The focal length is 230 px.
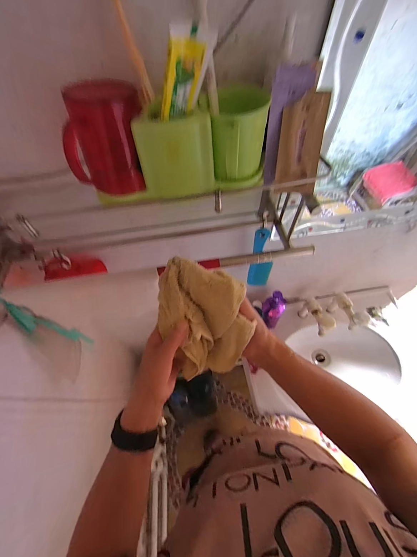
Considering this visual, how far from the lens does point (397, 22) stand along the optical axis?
1.302m

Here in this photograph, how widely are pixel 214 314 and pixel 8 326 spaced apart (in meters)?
0.421

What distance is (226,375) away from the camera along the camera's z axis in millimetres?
1355

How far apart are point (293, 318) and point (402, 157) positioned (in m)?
1.835

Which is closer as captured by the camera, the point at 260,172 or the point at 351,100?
the point at 260,172

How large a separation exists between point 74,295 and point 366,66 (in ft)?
6.968

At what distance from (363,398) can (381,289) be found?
72.3 cm

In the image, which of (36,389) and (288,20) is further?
(36,389)

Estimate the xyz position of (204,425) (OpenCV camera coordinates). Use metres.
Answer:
(-0.024, 0.787, 1.250)

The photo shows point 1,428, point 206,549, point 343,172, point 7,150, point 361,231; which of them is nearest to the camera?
point 206,549

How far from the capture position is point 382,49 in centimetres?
140.2

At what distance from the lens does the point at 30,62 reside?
27.4 centimetres

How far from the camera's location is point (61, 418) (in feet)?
1.798

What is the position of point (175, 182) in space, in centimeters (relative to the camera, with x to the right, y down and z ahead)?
(-4.3, -12.4, 30.0)

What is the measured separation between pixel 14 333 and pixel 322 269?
0.788 metres

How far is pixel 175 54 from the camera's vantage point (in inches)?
7.78

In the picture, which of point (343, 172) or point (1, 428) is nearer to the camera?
point (1, 428)

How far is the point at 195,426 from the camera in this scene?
1254 mm

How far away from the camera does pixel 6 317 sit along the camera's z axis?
445 millimetres

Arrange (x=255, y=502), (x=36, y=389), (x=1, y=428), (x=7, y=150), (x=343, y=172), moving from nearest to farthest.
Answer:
(x=255, y=502), (x=7, y=150), (x=1, y=428), (x=36, y=389), (x=343, y=172)

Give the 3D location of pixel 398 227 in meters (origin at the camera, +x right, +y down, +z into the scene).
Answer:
(0.489, -0.131, 0.597)

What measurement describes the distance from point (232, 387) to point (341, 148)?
198.1 cm

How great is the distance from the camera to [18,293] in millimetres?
525
